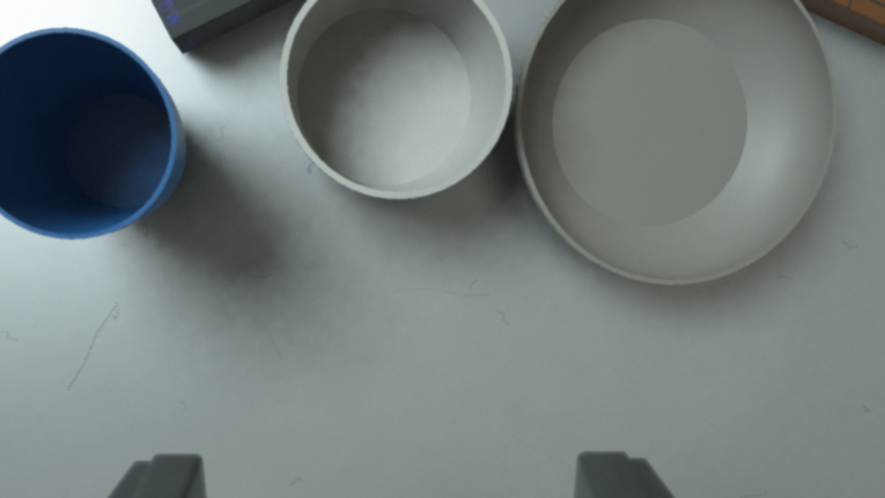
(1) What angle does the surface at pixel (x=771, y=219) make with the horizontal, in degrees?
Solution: 62
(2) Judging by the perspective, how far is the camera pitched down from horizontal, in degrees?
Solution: 79
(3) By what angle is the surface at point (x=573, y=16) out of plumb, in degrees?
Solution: 48
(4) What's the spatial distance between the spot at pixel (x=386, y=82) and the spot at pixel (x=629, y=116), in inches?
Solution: 4.1
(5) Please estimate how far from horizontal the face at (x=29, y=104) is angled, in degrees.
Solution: 83
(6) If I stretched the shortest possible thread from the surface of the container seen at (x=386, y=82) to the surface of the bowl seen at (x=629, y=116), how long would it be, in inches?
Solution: 0.3
